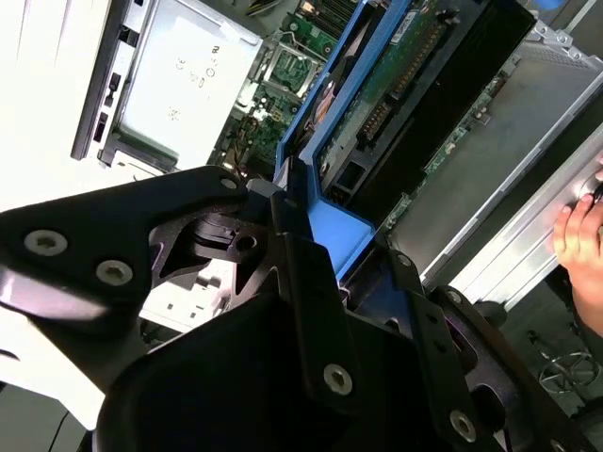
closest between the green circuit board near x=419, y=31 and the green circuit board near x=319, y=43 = The green circuit board near x=419, y=31.
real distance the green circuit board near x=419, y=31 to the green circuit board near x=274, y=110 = 0.329m.
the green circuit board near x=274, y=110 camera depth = 0.435m.
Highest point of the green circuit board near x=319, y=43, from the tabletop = 0.024m.
